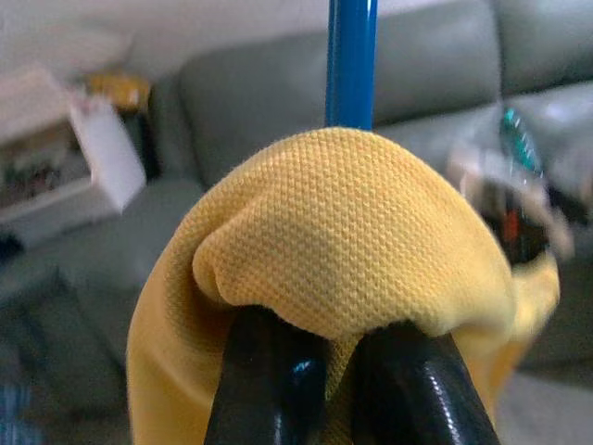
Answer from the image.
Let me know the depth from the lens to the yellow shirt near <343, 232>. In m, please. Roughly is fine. Estimated at 0.06 metres.
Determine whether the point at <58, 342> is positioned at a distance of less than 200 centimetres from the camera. Yes
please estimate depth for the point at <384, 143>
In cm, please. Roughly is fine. The depth is 7 centimetres.
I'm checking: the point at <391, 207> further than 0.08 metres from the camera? No
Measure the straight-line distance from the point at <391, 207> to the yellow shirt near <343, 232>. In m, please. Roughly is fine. Around 0.01 metres.
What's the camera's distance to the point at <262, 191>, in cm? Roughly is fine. I'd estimate 6 centimetres.
